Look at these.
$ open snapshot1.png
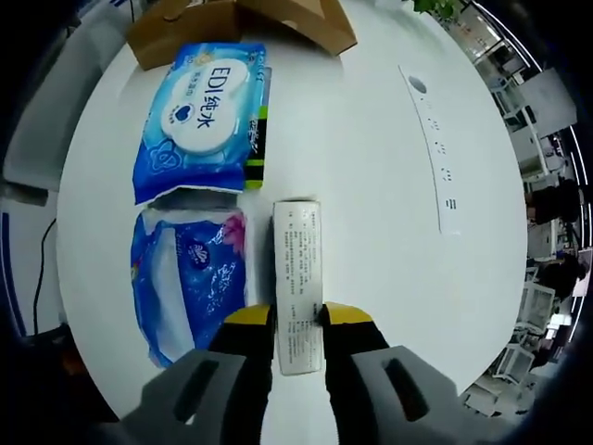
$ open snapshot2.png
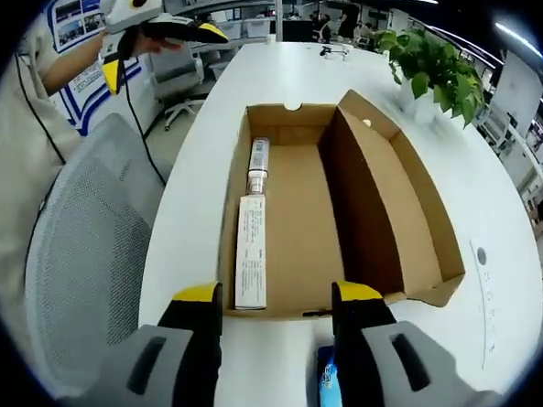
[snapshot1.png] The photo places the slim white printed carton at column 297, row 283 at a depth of 11 centimeters.
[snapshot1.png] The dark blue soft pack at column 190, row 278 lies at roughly 10 centimeters from the camera.
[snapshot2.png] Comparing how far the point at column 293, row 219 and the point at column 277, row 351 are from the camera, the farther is the point at column 293, row 219.
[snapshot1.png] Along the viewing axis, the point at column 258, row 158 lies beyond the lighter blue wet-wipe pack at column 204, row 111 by 4 centimeters.
